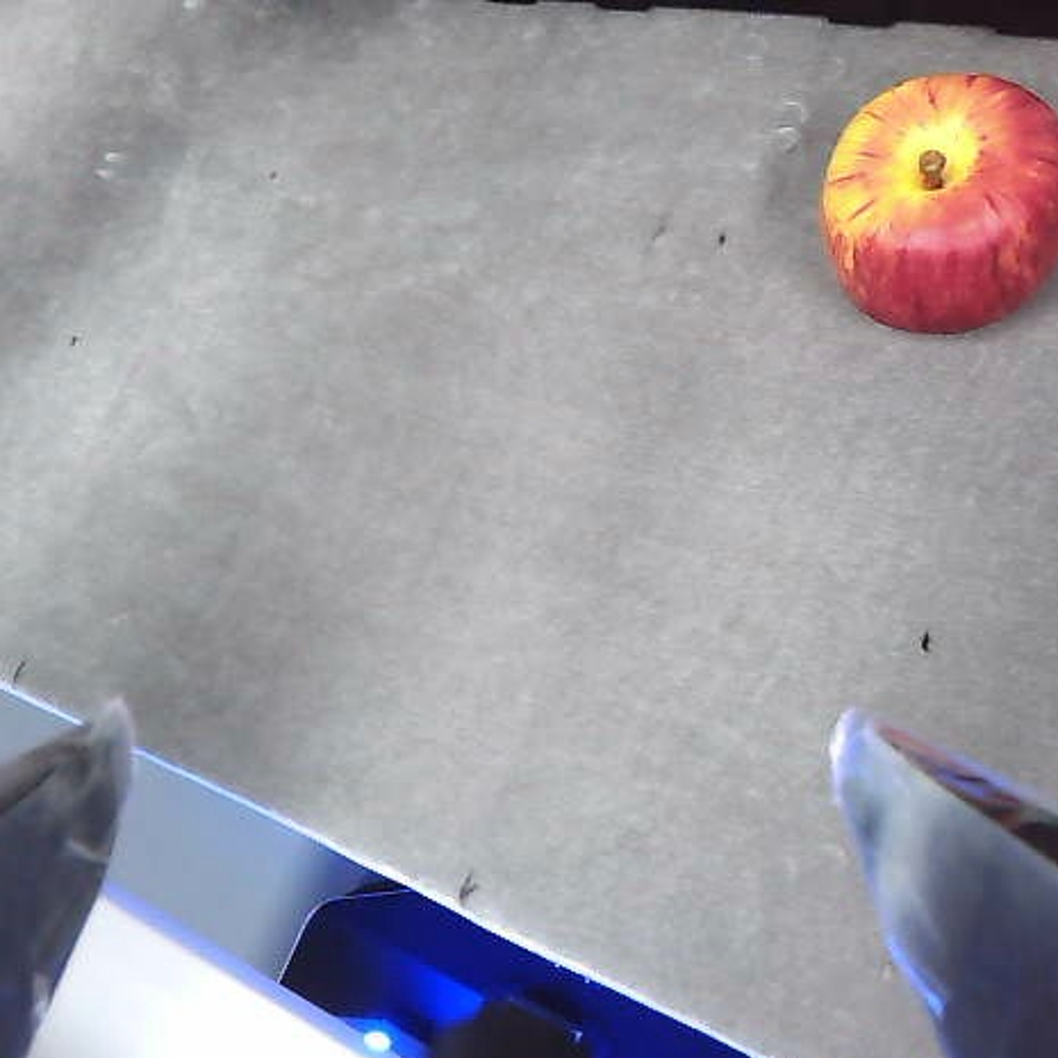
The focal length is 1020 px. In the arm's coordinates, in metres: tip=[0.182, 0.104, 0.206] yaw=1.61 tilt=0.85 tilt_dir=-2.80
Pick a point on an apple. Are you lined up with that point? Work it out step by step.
Apple: at (945, 201)
Spot straight below the gripper: (697, 893)
Gap right in the picture ≈ 0.091 m
Gap up in the picture ≈ 0.176 m
Picture right, in the arm's axes = (cos(yaw), sin(yaw)) = (cos(1.61), sin(1.61)) = (-0.039, 0.999)
Picture up, in the arm's axes = (-sin(yaw), cos(yaw)) = (-0.999, -0.039)
Move = gap right × picture right + gap up × picture up = 0.091 × (-0.039, 0.999) + 0.176 × (-0.999, -0.039) = (-0.179, 0.084) m
Target = tip + move = (0.182, 0.104) + (-0.179, 0.084) = (0.003, 0.188) m
Length of the move = √((-0.179)² + 0.084²) = 0.198 m
Lined up (within 0.02 m)? 0.198 ≥ 0.02, so no
